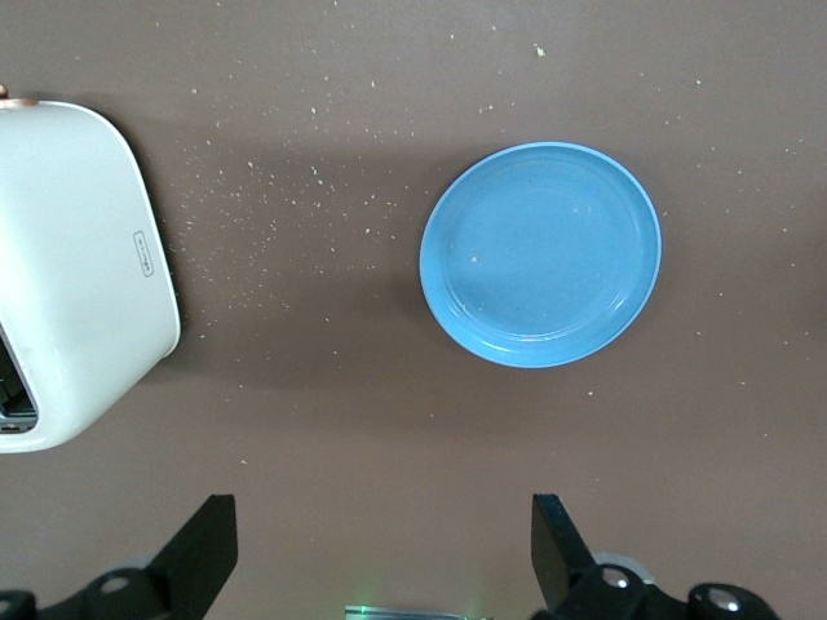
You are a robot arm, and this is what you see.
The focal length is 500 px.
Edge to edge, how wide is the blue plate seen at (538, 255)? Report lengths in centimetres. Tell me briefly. The blue plate seen at (538, 255) measures 19.7 centimeters across.
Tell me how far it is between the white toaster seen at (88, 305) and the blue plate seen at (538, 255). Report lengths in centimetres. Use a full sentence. From the white toaster seen at (88, 305) to the blue plate seen at (538, 255) it is 34.6 centimeters.
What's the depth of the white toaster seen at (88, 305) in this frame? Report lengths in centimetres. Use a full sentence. From the viewpoint of this photo, the white toaster seen at (88, 305) is 34.4 centimeters away.
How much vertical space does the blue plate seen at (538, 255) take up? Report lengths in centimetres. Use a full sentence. As it sits, the blue plate seen at (538, 255) is 2.0 centimeters tall.
